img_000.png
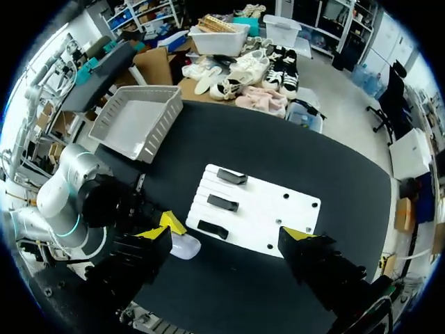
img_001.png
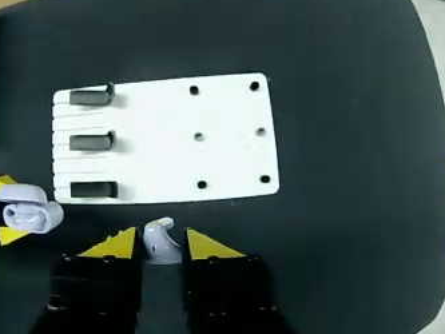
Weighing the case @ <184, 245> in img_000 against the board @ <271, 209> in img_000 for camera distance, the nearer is the case.
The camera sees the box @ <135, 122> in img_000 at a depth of 436mm.
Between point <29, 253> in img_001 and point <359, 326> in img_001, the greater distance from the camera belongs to point <359, 326> in img_001.
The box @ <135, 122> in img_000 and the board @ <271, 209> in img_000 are 519mm apart.
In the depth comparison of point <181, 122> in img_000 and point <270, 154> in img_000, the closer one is point <270, 154> in img_000.
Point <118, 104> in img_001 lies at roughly 347mm from the camera.
